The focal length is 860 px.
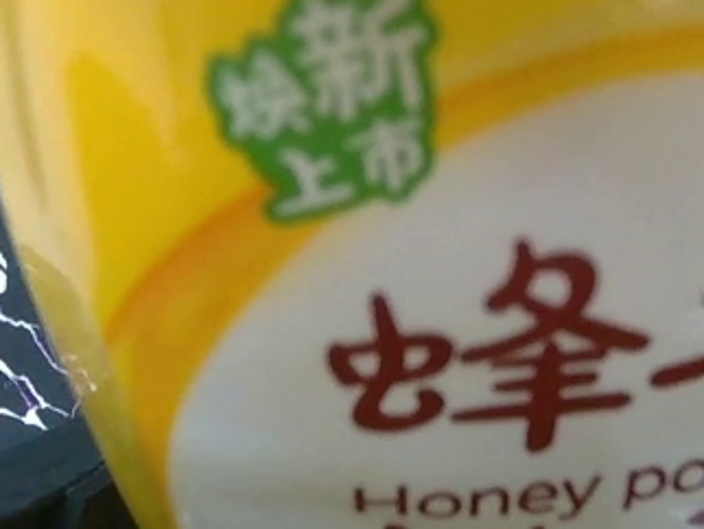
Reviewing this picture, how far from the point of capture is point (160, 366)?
6.6 cm

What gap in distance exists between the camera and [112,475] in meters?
0.084

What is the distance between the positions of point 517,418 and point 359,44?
29mm

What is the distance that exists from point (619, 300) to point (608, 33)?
0.060 feet

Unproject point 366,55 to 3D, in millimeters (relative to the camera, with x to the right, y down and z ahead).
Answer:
(1, -13, 51)

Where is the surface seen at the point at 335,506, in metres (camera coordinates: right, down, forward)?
(-0.001, 0.019, 0.068)

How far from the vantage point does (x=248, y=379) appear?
6.3 cm

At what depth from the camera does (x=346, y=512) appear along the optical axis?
0.068 metres

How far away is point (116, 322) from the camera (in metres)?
0.066

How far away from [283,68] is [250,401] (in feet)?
0.083

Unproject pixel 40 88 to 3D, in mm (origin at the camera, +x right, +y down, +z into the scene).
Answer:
(-21, -12, 60)

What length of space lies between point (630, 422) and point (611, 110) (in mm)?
24

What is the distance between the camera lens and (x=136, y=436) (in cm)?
7.2

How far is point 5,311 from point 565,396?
1.310 feet

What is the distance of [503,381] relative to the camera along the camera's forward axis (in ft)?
0.198

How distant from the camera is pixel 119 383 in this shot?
69mm

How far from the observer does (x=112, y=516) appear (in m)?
0.084

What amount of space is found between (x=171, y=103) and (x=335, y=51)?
0.037 ft
